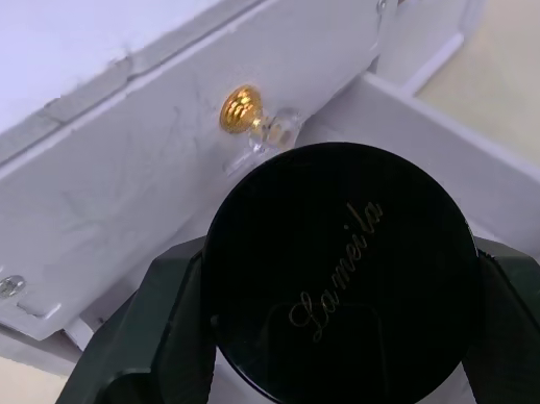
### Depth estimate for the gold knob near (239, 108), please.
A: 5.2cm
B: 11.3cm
B

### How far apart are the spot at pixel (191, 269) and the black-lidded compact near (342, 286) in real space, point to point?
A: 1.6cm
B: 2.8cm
B

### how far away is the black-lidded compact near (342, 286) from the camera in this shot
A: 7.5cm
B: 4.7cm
A

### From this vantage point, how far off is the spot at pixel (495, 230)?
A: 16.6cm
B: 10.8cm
A

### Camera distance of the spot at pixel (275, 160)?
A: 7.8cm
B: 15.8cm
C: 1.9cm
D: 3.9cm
A

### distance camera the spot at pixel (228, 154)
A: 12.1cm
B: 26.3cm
A

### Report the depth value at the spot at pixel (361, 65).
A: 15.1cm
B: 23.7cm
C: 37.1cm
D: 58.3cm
A

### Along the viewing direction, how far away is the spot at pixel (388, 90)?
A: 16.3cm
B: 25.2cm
A

